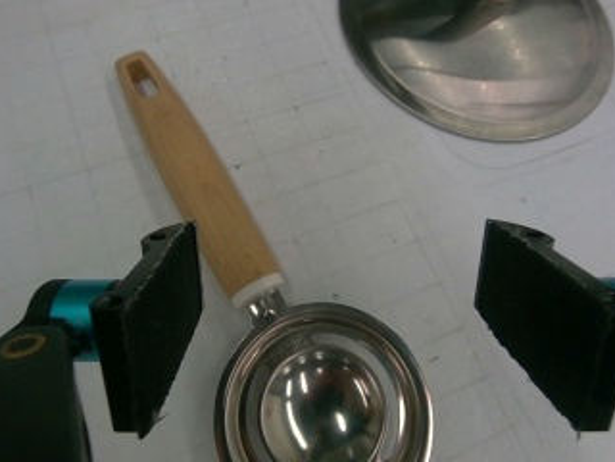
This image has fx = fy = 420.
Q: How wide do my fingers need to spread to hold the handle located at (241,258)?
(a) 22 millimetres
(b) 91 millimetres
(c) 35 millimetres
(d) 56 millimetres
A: (a)
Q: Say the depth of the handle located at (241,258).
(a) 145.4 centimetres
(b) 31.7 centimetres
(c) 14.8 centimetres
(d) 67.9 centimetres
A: (c)
